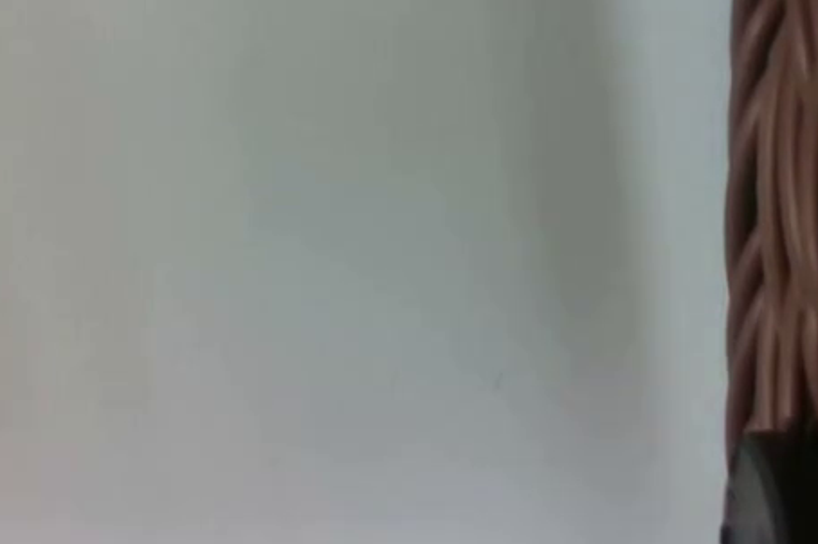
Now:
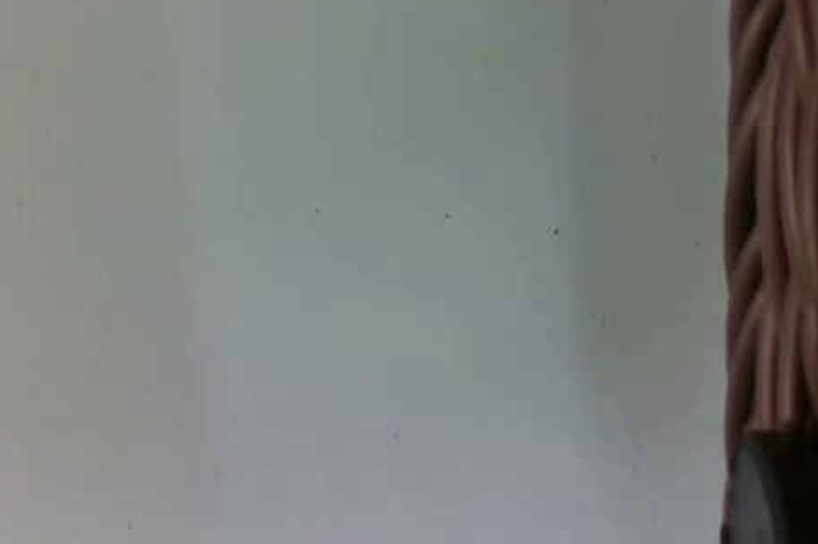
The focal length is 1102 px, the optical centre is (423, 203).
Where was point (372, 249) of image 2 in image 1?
[325, 420]
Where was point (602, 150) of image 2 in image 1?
[534, 303]
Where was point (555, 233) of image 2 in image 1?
[497, 385]
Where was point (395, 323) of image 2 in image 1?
[352, 486]
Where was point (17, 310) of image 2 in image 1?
[0, 516]
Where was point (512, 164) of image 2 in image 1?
[451, 327]
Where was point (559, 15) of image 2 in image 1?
[483, 186]
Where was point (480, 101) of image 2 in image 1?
[416, 273]
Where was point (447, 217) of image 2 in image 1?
[394, 382]
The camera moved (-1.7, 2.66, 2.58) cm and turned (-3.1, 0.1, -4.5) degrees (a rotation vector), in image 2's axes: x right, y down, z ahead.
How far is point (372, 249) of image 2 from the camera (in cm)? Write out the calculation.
In image 1: (325, 420)
Lens distortion: small
Without the rotation = (325, 420) rotated by (3.1, -0.1, 4.5) degrees = (310, 350)
Parallax in y = 350 - 249 = 101 px
Pixels from centre = 350 - 203 = 147 px
Depth = (focal length * move down - pixels from centre * move ahead) / parallax = (1102 * 2.66 - 147 * 2.58) / 101 = (2931.32 - 379.26) / 101 = 2552.06 / 101 = 25.3 cm
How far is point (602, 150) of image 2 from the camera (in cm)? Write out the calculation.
In image 1: (534, 303)
Lens distortion: small
Without the rotation = (534, 303) rotated by (3.1, -0.1, 4.5) degrees = (526, 251)
Parallax in y = 251 - 150 = 101 px
Pixels from centre = 251 - 203 = 48 px
Depth = (focal length * move down - pixels from centre * move ahead) / parallax = (1102 * 2.66 - 48 * 2.58) / 101 = (2931.32 - 123.84) / 101 = 2807.48 / 101 = 27.8 cm
